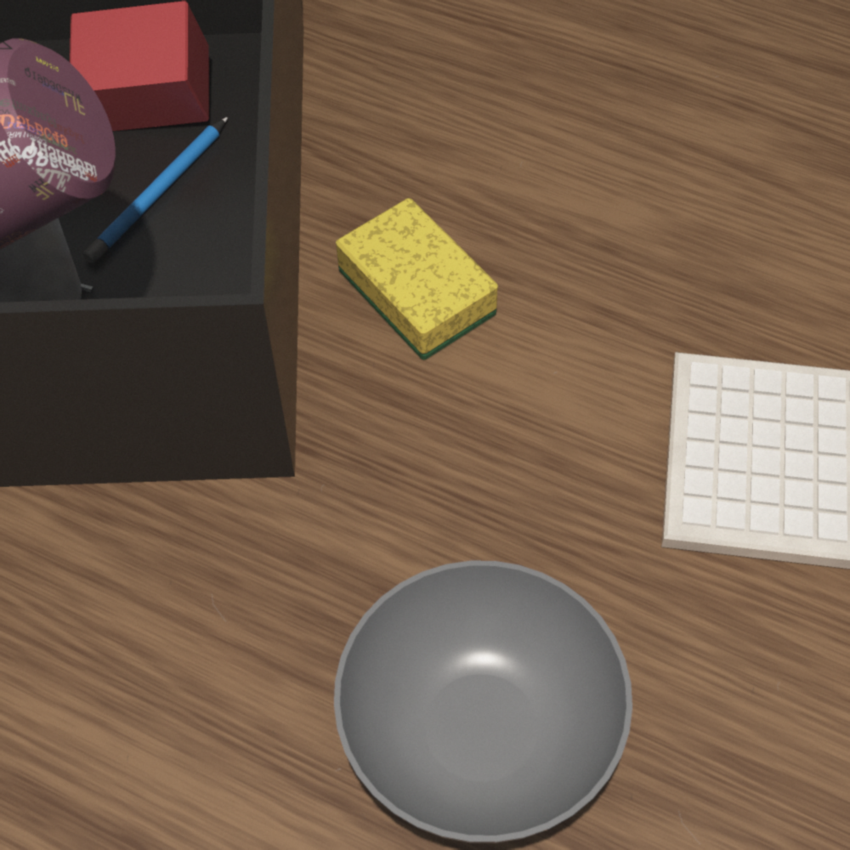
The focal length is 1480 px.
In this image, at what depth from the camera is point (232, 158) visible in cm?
100.8

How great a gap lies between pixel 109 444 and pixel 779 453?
0.386 m

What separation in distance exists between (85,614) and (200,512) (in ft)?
0.287

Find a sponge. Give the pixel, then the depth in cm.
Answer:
(416, 278), 91.5 cm

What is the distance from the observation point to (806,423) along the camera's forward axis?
2.858 ft

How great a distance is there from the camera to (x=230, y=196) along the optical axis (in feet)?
3.248

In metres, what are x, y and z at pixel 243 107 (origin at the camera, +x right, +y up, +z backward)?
(-0.127, 0.222, -1.034)

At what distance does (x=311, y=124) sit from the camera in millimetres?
1028

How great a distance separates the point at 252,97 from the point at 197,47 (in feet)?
0.188

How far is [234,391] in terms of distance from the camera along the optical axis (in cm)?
79.7

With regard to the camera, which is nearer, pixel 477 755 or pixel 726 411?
pixel 477 755

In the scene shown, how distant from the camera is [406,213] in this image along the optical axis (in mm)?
943

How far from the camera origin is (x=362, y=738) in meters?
0.760

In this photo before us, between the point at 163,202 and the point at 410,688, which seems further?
the point at 163,202

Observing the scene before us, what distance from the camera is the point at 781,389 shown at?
88.6 cm

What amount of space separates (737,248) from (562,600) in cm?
30.4

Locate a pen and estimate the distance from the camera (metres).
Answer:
(153,192), 0.981 metres

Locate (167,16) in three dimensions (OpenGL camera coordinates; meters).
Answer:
(-0.171, 0.271, -0.978)
